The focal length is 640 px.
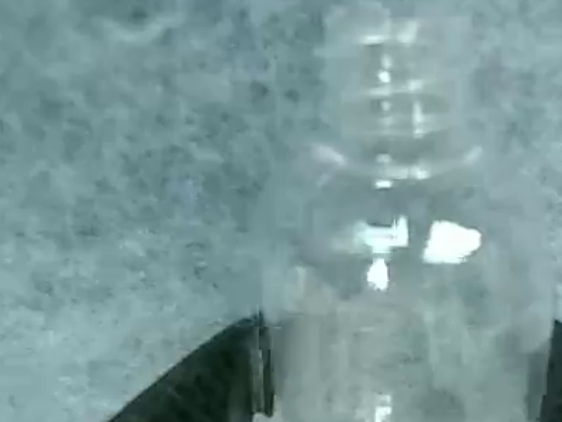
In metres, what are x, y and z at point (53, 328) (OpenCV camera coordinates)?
(-0.044, 0.023, 0.131)

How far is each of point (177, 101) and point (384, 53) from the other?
0.035 meters

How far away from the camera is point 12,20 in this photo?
10.5cm

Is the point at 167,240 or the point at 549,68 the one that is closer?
the point at 549,68

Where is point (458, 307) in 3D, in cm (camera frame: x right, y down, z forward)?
(3.1, 1.7, 11.0)

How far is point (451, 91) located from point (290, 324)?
0.163 ft

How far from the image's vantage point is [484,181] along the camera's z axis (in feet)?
0.332

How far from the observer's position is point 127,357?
5.20 inches

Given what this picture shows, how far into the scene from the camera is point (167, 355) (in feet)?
0.428

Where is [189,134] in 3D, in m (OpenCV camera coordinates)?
(-0.015, -0.013, 0.109)

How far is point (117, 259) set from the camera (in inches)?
4.81

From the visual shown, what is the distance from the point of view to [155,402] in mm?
98

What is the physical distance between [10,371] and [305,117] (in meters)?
0.083

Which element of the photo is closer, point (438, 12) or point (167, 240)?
point (438, 12)

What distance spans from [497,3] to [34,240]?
90 millimetres

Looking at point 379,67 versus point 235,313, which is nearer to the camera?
point 379,67

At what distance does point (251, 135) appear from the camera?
0.353 ft

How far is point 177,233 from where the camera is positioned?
0.118m

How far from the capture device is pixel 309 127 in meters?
0.105

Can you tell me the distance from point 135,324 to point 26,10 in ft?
0.195

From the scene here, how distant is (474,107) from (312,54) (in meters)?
0.027
